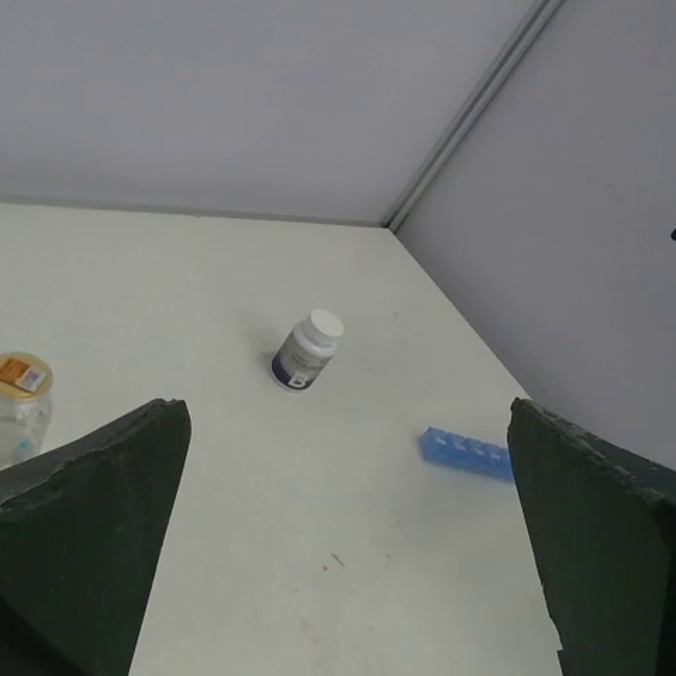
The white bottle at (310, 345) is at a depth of 556 millimetres.
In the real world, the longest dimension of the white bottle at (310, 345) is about 93 millimetres.
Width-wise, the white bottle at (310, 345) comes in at 46 millimetres.
